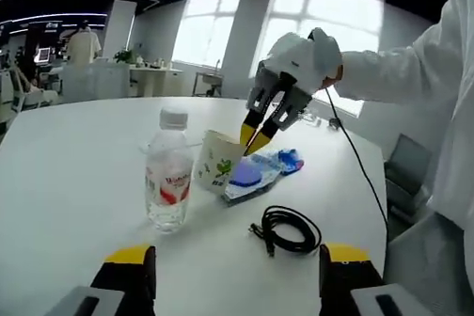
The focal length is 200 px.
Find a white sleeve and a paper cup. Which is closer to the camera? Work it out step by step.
White sleeve: pixel (396, 72), depth ≈ 22.2 cm
Paper cup: pixel (220, 155), depth ≈ 27.3 cm
Comparison: 22.2 < 27.3
Closer to the camera: white sleeve
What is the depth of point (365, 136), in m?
2.025
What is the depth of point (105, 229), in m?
0.231
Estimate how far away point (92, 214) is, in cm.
24.1
